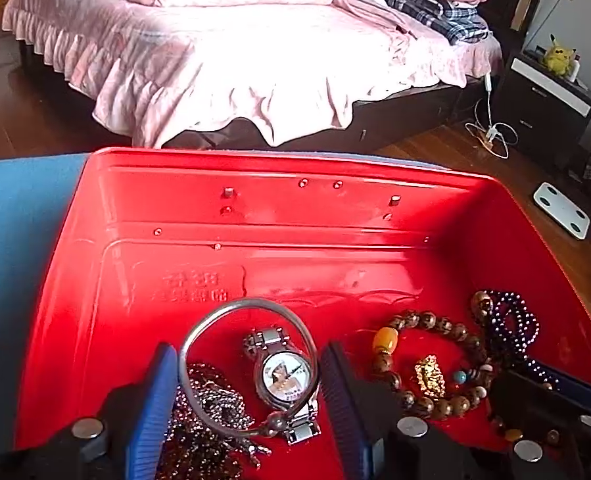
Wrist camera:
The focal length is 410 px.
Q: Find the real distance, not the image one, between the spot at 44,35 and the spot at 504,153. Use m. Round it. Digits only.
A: 2.0
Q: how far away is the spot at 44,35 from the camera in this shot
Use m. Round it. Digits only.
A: 1.1
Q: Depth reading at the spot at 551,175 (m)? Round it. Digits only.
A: 1.7
